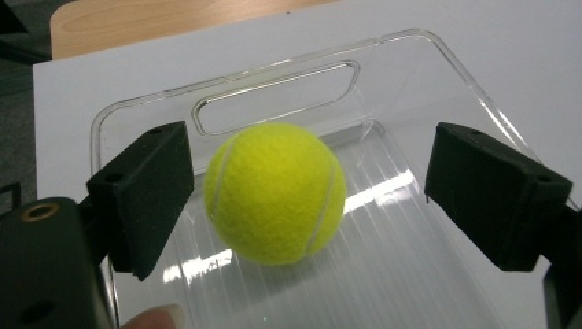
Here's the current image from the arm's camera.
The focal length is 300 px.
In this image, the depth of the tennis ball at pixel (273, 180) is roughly 0.12 m.
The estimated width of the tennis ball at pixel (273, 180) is 0.06 m.
